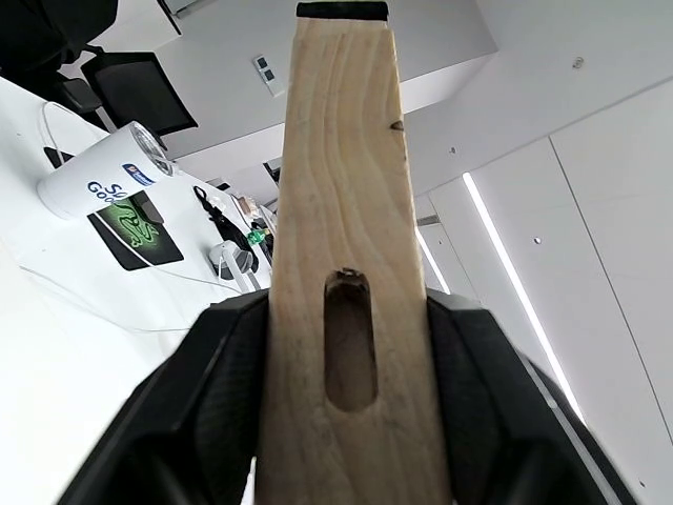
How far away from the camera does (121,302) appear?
0.51m

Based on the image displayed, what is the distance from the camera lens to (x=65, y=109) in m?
0.65

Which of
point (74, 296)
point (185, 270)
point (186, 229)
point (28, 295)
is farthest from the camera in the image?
point (186, 229)

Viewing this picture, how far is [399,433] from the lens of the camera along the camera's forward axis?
0.07 m

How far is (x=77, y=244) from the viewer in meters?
0.49

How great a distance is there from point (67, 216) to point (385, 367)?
0.60 meters

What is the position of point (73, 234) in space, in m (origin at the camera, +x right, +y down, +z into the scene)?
(-0.413, -0.064, 0.487)

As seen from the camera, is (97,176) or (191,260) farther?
(191,260)

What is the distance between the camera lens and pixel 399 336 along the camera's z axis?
75 mm

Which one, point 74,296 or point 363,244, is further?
point 74,296

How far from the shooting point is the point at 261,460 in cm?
6.6

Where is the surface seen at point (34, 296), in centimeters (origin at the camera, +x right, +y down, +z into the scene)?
(-35.7, 2.3, 36.5)

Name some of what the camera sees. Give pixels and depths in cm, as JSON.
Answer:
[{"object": "wooden leg", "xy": [342, 158], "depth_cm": 9.9}]

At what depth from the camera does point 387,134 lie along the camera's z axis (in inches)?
4.06

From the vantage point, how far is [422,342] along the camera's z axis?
2.94 inches

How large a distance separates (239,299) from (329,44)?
0.336 feet

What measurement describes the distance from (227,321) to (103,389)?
441 mm

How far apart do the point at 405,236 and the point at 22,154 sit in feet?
2.12
